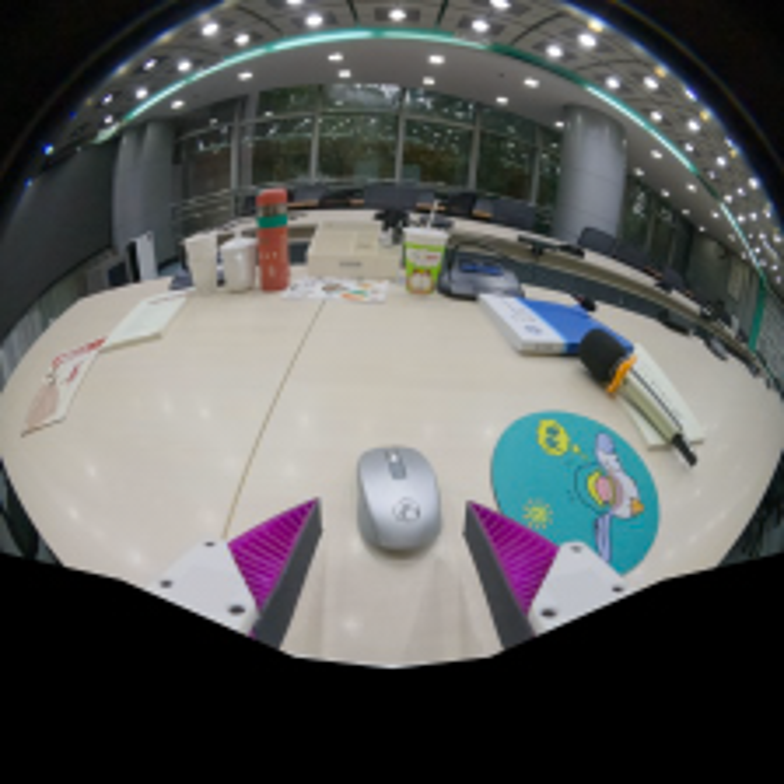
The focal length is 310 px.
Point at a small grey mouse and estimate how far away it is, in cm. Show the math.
Position in the image: (397, 491)
Edges: (358, 500), (439, 500)
Size in pixels = 439 - 358 = 81 px
Real size ≈ 5.8 cm
Depth = focal length × real size / size in pixels = 310 × 5.8 / 81 = 22.2 cm
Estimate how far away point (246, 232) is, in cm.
149.2
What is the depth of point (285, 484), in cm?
24.3
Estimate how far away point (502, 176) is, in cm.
418.6
